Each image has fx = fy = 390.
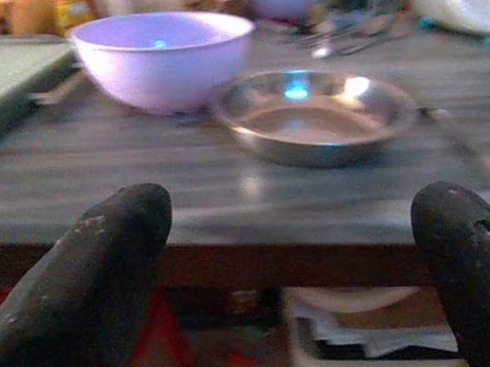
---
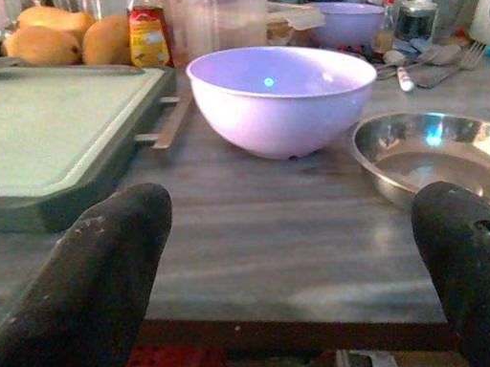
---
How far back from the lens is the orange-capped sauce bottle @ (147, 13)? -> roughly 47.0 centimetres
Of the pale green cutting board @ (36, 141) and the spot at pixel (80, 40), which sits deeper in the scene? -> the spot at pixel (80, 40)
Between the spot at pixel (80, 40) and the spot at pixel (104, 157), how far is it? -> roughly 31.8 centimetres
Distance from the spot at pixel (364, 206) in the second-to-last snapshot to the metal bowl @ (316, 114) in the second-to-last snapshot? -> roughly 11.3 centimetres
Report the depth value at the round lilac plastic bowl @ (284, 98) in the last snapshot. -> roughly 23.6 centimetres
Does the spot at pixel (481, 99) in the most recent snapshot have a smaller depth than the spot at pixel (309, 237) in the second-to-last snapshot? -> no
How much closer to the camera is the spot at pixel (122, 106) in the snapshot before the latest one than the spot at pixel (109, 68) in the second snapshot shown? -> 9.7 centimetres
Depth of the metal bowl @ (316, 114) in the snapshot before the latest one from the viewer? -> roughly 30.7 centimetres
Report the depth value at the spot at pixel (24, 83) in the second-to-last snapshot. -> roughly 33.7 centimetres
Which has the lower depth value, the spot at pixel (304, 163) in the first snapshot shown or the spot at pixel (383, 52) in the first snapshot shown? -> the spot at pixel (304, 163) in the first snapshot shown
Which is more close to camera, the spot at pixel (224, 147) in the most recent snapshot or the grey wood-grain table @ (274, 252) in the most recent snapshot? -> the grey wood-grain table @ (274, 252) in the most recent snapshot
